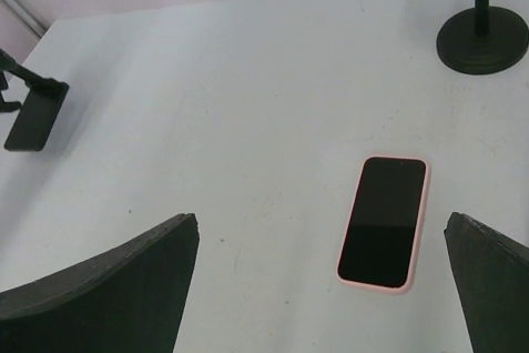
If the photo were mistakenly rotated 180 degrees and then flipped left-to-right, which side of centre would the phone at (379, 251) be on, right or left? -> right
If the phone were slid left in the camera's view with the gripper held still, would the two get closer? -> yes
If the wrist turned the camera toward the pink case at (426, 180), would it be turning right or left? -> right
